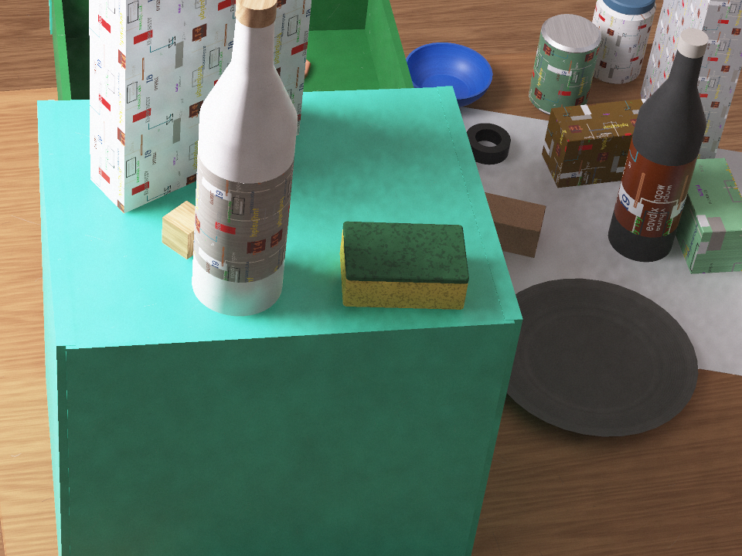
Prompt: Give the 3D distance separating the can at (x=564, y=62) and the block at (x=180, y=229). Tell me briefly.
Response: That's roughly 0.86 m.

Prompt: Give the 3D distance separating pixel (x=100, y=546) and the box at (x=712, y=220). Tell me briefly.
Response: That's roughly 0.84 m.

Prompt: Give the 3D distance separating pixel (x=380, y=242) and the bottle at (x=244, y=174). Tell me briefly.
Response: That's roughly 0.18 m.

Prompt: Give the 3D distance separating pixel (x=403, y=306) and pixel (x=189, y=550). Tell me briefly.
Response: That's roughly 0.34 m.

